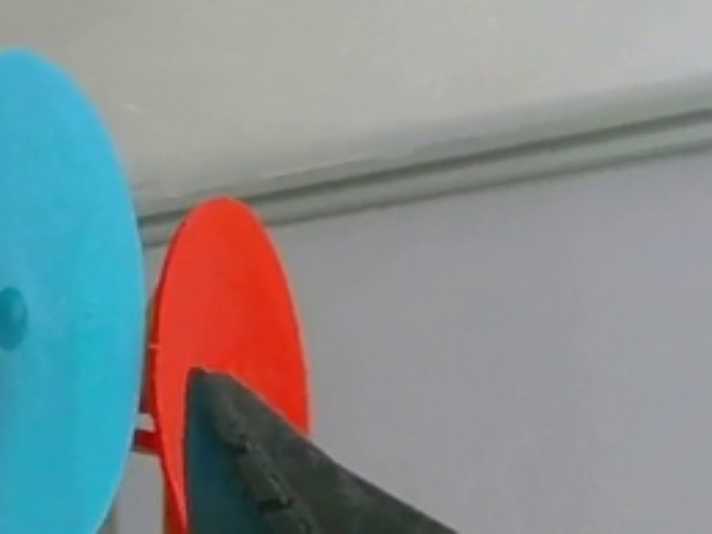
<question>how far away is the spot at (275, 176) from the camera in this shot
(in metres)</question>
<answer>0.860 m.</answer>
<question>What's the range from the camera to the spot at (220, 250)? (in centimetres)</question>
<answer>That's 23.0 cm.</answer>
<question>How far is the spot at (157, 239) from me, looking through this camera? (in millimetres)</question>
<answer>Roughly 904 mm.</answer>
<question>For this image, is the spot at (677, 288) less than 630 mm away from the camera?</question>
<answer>No.</answer>
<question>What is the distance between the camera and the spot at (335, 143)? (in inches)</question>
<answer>Approximately 31.8 in.</answer>
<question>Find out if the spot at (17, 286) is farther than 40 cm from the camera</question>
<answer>No.</answer>
